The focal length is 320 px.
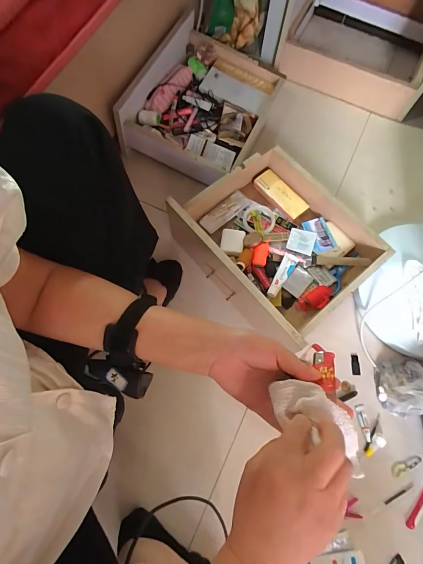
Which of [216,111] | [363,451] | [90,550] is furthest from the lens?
[216,111]

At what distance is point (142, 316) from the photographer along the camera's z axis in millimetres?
357

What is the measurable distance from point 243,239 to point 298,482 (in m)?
0.543

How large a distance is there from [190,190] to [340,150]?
21.32 inches

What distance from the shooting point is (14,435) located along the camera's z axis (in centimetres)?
23.9

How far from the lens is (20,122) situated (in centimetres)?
40.2

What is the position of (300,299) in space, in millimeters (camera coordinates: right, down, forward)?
(199, 39, 722)

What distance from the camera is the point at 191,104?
2.824ft

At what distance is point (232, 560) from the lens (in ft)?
0.844

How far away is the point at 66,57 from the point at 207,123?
1.273 ft

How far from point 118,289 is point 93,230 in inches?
6.96

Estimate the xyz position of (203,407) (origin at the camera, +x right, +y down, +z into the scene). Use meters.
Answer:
(-0.019, 0.291, 0.748)

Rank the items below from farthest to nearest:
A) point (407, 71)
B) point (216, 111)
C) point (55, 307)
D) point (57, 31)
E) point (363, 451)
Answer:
point (407, 71) → point (216, 111) → point (363, 451) → point (57, 31) → point (55, 307)

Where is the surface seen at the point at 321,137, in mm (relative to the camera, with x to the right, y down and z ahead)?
(358, -470, 1054)

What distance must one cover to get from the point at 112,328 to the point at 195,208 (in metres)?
0.432

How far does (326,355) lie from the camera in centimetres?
35.8

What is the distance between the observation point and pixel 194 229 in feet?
2.119

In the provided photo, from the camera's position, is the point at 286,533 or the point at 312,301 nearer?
the point at 286,533

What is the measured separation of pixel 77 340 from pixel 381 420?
2.100 feet

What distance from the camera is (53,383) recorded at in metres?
0.351

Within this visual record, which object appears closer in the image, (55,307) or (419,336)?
(55,307)

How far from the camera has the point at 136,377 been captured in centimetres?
36.2

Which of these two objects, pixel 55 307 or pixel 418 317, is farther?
pixel 418 317
